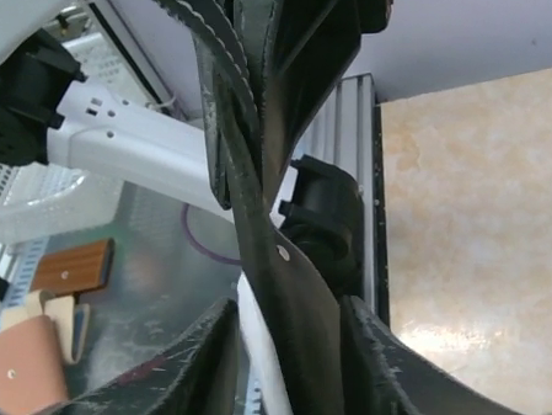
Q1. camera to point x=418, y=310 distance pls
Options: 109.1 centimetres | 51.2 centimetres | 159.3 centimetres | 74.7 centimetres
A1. 51.2 centimetres

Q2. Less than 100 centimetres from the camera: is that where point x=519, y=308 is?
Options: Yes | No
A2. Yes

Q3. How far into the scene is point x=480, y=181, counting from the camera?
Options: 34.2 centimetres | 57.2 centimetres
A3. 57.2 centimetres

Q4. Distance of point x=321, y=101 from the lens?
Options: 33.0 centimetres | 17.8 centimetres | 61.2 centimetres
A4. 17.8 centimetres

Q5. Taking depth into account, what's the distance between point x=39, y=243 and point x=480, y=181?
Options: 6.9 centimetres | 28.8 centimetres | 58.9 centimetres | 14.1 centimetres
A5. 58.9 centimetres

